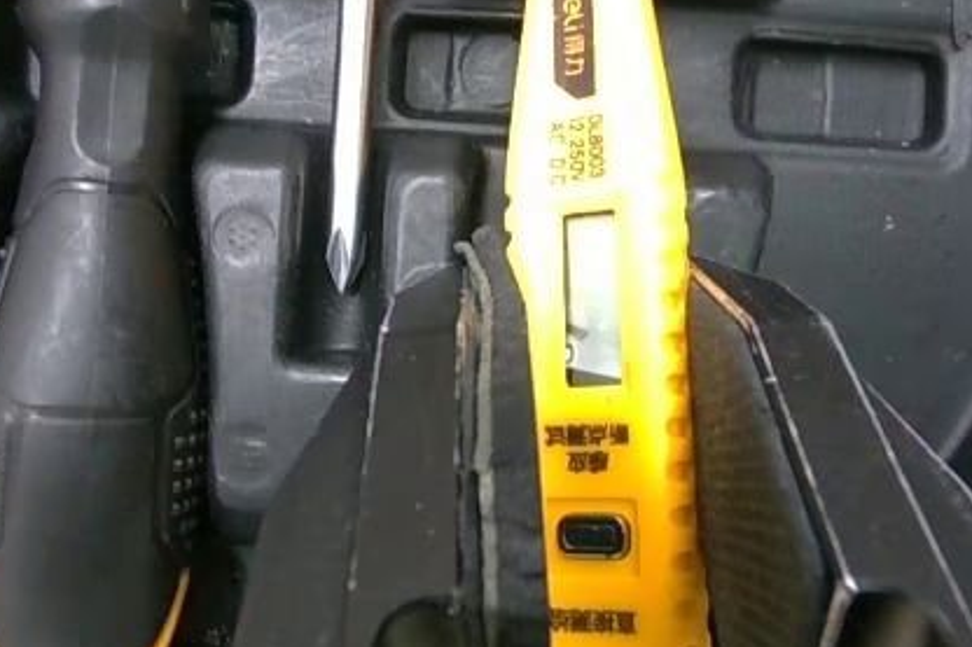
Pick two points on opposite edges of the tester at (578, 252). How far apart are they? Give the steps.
Physical span ≈ 1.8 cm
Endpoints: (509, 257), (684, 246)
Span in the image = √((684 - 509)² + (257 - 246)²) = 175 px
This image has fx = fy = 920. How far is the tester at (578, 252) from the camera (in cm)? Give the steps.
Depth = focal length × physical span / span in the image = 920 × 1.8 / 175 = 9.5 cm
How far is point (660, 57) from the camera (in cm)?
9.7
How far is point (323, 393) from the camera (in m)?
0.100
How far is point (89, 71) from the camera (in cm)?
10.0
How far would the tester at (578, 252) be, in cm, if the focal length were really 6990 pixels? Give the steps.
Depth = focal length × physical span / span in the image = 6990 × 1.8 / 175 = 71.9 cm
